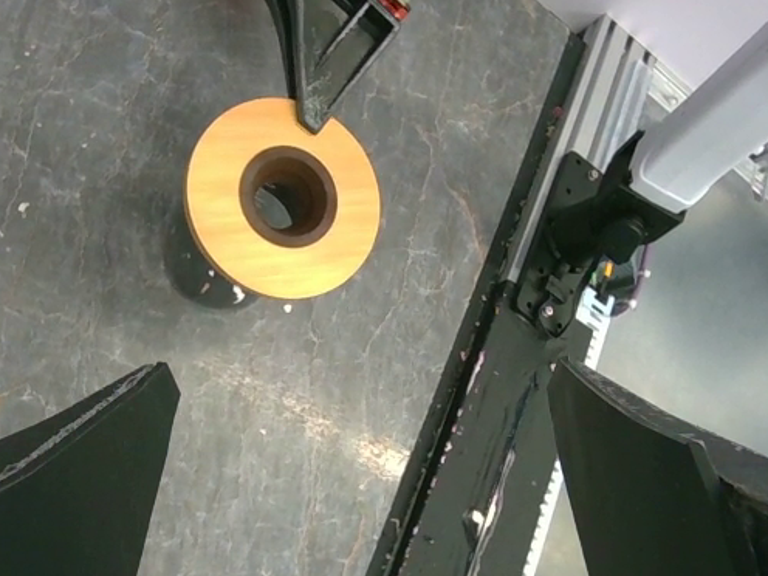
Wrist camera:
**Question:** How wide is the round wooden collar seen at (291, 259) from the gripper's point of view (cm)? Round it. Return JSON.
**Answer:** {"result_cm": 12}

